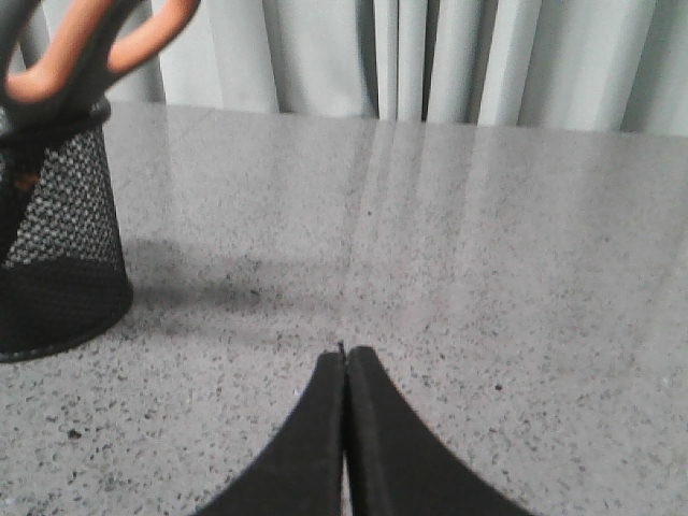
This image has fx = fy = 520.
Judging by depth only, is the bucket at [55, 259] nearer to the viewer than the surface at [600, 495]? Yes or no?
no
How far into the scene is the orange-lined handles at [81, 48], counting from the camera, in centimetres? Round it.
approx. 17 centimetres
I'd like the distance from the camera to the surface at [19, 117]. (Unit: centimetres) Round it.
approx. 18 centimetres
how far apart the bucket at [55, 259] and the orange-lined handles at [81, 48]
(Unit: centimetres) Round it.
approx. 9 centimetres
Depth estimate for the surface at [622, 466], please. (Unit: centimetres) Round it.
approx. 19 centimetres
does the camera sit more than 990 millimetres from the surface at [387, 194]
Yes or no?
no
